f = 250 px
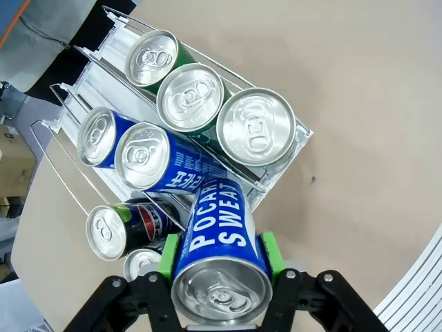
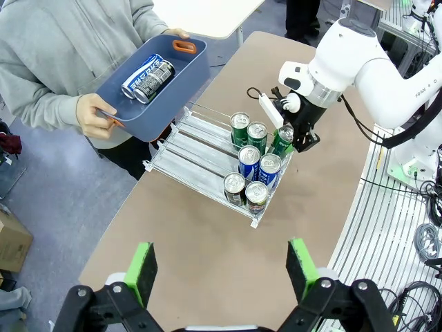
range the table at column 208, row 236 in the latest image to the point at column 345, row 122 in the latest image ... 57cm.
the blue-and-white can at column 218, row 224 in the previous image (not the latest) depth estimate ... 13cm.
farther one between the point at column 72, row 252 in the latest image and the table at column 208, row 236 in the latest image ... The point at column 72, row 252 in the latest image.
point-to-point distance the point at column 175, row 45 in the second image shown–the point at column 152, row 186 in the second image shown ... 41cm.
